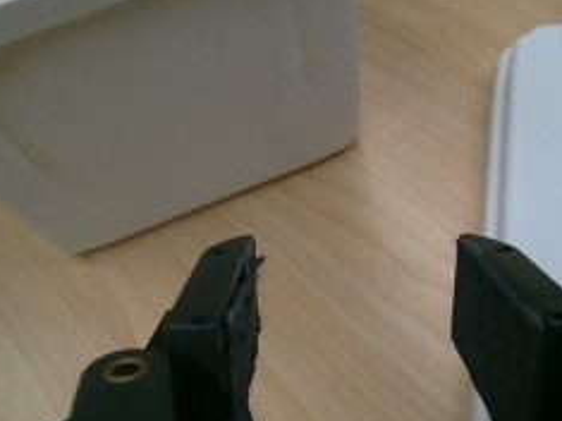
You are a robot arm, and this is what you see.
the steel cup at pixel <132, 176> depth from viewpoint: no steel cup visible
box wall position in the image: <168, 120>
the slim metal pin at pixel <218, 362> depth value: no slim metal pin visible
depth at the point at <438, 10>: 30.0 centimeters
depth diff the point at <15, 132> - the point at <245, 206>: -7.1 centimeters
